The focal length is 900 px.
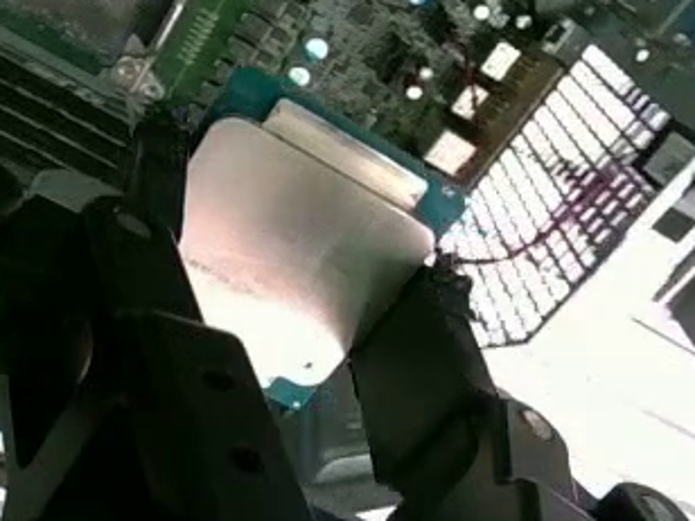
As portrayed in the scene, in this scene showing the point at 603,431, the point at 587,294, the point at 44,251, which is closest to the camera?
the point at 44,251

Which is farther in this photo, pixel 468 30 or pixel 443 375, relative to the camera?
pixel 468 30

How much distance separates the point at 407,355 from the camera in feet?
0.48

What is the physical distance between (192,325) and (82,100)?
27.4 cm

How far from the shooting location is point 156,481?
74mm

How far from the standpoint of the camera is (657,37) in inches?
9.60

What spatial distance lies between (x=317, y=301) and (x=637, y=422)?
1.215 feet

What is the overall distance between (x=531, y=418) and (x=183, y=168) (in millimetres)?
60

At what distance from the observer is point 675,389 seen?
0.47 metres

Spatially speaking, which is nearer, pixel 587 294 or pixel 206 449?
pixel 206 449

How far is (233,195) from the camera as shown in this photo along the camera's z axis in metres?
0.14

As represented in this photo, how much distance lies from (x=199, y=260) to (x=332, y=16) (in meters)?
0.21

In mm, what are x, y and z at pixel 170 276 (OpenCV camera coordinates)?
(-20, 2, 101)

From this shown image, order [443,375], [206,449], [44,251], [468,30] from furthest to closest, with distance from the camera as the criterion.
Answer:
[468,30] → [443,375] → [44,251] → [206,449]

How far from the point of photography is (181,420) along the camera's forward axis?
0.08 m

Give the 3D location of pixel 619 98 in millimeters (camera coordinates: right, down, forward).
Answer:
(79, -48, 279)

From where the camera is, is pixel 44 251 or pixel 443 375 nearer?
pixel 44 251

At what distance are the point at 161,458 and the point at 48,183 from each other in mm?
54

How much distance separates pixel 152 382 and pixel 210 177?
0.06 metres

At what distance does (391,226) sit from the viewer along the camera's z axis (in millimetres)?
146

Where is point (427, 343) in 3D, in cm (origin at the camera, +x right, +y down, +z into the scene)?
(1.2, 1.3, 14.2)

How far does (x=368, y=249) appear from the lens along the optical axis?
147 mm

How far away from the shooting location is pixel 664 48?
247mm
